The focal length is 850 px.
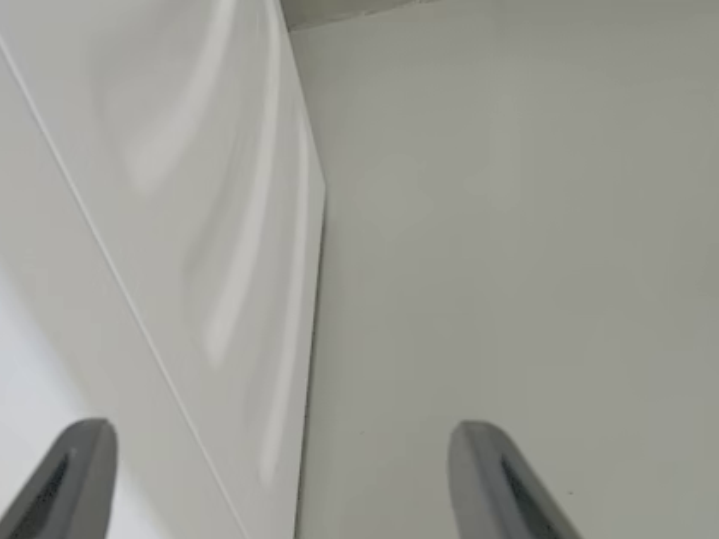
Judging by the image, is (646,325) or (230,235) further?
(646,325)

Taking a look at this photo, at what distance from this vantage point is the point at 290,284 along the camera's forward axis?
47.1 centimetres

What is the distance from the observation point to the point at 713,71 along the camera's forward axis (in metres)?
0.617

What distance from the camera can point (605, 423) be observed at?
44.2 centimetres

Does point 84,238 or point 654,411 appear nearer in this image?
point 84,238

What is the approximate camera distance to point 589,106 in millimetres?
621

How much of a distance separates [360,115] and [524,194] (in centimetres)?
16.4

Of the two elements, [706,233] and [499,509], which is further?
[706,233]

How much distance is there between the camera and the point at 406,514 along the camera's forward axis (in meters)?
0.427

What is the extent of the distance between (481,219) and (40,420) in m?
0.388

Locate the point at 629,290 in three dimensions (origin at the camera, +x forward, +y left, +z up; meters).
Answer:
(0.499, -0.151, -0.012)

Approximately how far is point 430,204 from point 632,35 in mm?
220

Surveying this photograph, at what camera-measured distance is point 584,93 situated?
633 millimetres

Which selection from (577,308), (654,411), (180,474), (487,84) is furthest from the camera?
(487,84)

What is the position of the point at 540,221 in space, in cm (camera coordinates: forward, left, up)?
(55.4, -11.3, 3.0)

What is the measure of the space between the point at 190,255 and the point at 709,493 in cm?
26.6

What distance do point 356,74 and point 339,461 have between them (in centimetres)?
37.6

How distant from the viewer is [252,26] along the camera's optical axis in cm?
45.9

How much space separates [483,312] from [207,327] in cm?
22.7

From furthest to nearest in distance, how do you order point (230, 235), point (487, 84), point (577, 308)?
point (487, 84) → point (577, 308) → point (230, 235)

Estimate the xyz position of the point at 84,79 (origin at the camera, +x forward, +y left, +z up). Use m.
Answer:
(0.241, 0.081, 0.056)

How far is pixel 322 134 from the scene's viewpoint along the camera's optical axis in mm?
670

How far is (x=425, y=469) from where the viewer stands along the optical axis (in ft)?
1.452
